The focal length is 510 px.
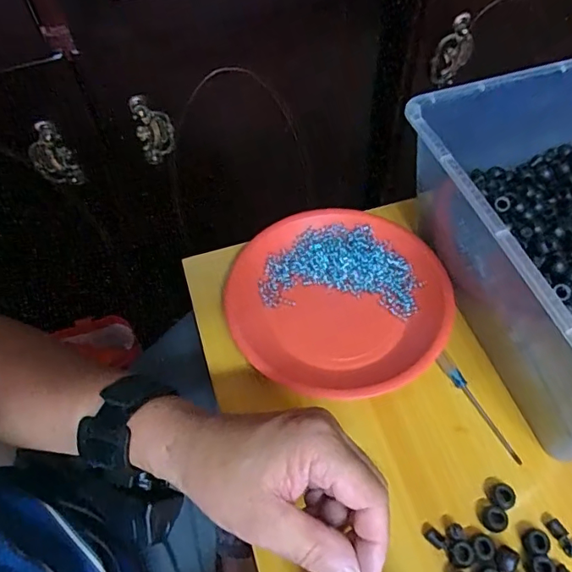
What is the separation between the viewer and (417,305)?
46.2 cm

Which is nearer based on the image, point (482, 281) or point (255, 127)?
point (482, 281)

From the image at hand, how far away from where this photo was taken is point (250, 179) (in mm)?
721

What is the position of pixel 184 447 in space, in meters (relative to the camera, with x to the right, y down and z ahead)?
(-0.058, 0.092, 0.288)

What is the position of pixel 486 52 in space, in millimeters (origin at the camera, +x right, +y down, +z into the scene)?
(246, -285, 619)

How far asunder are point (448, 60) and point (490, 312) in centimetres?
32.1

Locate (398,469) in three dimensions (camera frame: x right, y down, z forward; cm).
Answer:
(8.6, 14.0, 38.6)

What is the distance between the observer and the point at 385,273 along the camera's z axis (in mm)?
477

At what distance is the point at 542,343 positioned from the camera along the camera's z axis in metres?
0.38

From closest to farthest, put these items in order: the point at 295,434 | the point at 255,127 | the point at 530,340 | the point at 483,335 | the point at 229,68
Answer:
the point at 295,434, the point at 530,340, the point at 483,335, the point at 229,68, the point at 255,127

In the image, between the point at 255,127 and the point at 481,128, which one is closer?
the point at 481,128

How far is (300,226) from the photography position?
504 mm

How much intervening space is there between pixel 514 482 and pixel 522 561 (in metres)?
0.06

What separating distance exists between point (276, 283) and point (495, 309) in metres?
0.20

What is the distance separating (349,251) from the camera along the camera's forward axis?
19.24 inches

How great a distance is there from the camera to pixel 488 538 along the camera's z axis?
0.35 m

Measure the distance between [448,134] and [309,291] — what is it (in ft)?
0.62

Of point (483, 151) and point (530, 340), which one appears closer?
point (530, 340)

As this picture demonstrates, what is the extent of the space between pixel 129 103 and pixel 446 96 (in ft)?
1.09

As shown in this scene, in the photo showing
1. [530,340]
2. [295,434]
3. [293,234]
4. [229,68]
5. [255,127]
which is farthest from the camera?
[255,127]

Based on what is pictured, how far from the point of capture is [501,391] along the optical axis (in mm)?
439

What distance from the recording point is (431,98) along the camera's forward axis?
0.41 meters

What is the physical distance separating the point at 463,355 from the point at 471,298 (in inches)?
2.15
